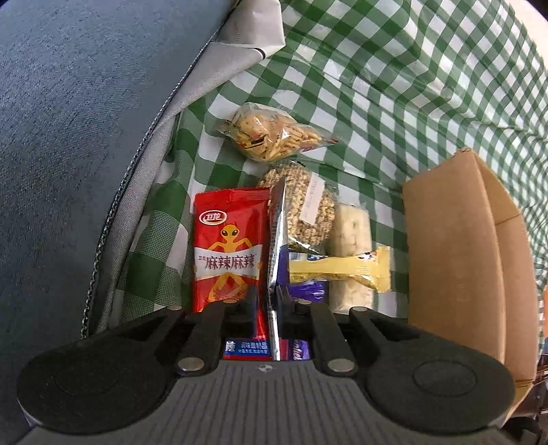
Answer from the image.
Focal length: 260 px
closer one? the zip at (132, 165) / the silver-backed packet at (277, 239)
silver-backed packet

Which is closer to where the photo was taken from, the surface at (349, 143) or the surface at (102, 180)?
surface at (102, 180)

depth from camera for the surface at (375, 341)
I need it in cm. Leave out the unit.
6.8

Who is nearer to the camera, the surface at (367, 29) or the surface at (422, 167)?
surface at (367, 29)

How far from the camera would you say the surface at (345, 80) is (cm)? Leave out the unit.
38.2

